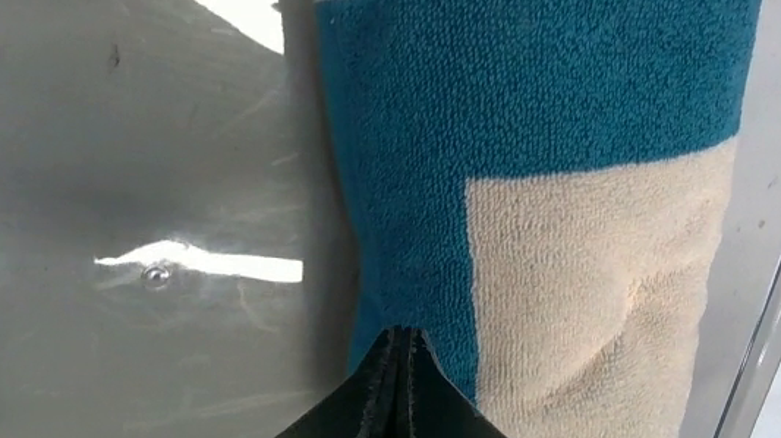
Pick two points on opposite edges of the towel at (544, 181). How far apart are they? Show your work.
Physical size ≈ 12.4 cm
Edges: (342, 181), (730, 181)
Apparent size = 730 - 342 = 388 px
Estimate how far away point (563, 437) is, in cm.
18.5
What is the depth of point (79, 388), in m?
0.17
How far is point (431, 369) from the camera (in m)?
0.11
